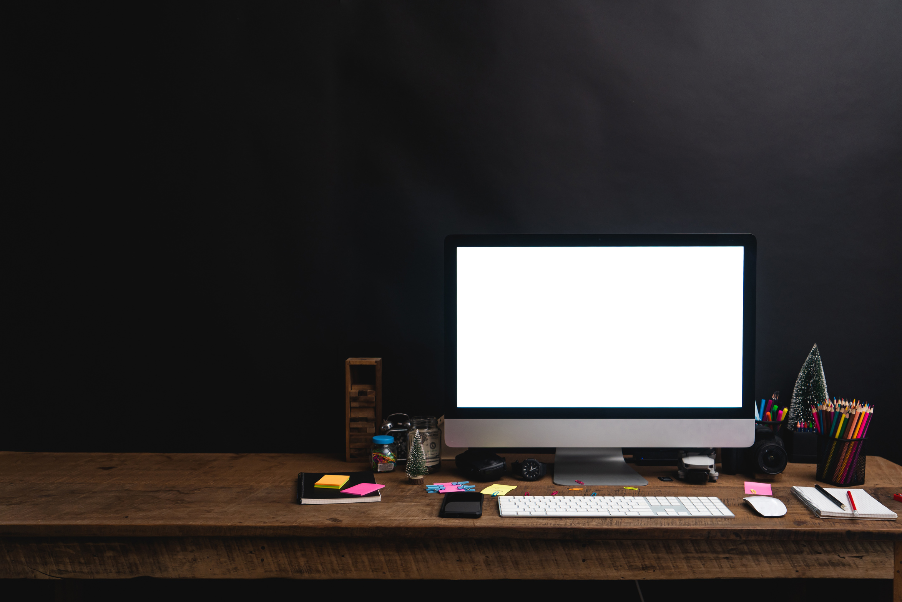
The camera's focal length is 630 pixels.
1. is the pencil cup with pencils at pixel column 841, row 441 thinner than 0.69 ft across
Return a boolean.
True
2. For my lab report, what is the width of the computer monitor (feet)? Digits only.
2
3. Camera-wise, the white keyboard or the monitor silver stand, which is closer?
white keyboard
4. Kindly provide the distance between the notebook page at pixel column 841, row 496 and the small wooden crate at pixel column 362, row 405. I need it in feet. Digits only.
3
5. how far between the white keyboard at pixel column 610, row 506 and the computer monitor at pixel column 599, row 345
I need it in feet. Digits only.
1
